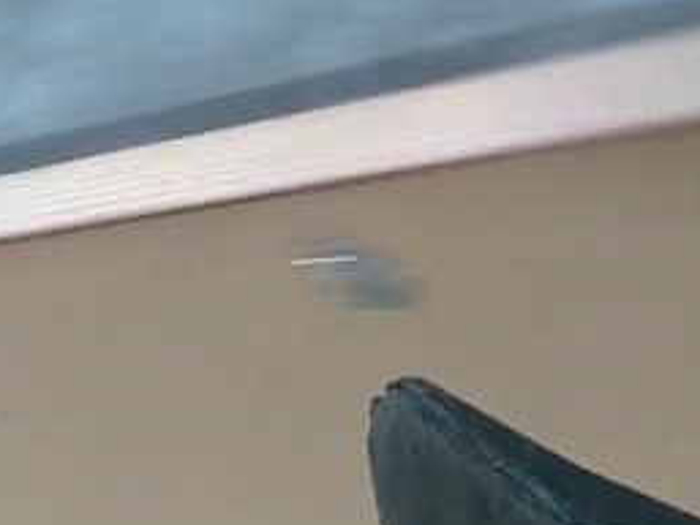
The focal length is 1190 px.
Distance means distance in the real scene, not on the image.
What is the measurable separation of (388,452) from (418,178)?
13.3 centimetres

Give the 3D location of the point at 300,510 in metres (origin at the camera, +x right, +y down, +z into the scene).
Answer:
(-0.012, 0.058, 0.284)

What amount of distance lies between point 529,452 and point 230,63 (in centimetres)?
18.6

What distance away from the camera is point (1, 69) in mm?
306

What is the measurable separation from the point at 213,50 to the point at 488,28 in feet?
0.212

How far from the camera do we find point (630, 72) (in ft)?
0.844

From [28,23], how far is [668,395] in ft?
0.583

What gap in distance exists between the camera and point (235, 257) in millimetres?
286

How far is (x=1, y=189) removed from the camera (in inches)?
12.03

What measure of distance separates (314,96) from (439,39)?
0.101ft

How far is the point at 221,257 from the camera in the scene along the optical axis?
288 mm

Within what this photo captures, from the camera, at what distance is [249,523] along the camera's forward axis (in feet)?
0.944

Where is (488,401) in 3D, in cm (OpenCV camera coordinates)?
(2.8, 3.0, 26.9)

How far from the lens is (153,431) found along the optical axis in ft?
0.969

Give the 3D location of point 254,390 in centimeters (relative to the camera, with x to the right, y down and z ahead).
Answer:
(-2.3, 3.1, 28.6)

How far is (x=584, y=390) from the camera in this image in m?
0.263

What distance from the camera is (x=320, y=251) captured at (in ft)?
0.917
